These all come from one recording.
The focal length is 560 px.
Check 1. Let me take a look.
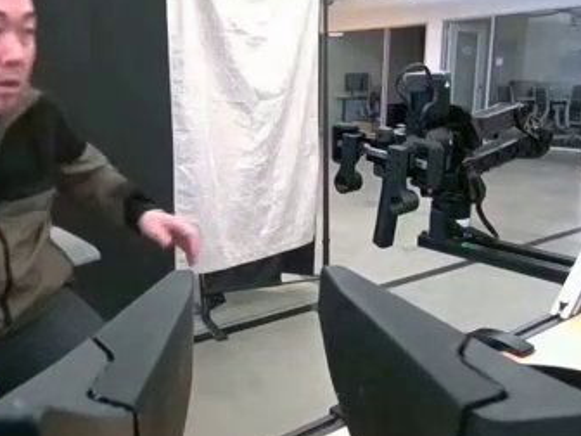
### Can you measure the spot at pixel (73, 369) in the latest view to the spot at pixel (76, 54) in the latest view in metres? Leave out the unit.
1.87

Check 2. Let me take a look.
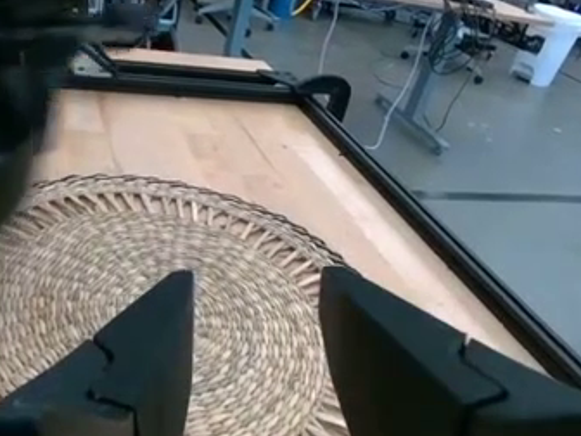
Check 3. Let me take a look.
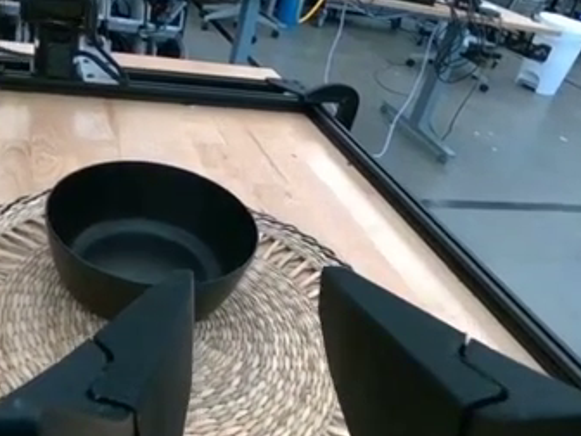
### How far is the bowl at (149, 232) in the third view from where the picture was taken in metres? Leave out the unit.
0.48

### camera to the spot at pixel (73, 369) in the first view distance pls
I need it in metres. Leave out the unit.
0.06

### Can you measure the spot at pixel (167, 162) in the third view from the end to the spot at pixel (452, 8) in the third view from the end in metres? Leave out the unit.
3.95

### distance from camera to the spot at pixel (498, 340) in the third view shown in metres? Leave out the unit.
0.51

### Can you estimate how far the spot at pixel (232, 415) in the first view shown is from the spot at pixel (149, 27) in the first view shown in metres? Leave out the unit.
1.40

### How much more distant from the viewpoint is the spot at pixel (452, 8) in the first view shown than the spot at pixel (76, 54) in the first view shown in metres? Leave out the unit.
3.42

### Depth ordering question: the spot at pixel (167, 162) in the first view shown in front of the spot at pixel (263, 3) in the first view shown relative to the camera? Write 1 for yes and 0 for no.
1

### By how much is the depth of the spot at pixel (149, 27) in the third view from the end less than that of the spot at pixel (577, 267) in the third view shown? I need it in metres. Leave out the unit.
0.61

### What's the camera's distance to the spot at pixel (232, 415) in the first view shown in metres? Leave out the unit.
1.86

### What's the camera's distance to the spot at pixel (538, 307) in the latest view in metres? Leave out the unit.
2.24

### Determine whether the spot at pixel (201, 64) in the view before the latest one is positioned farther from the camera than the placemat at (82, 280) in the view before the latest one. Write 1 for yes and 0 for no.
1

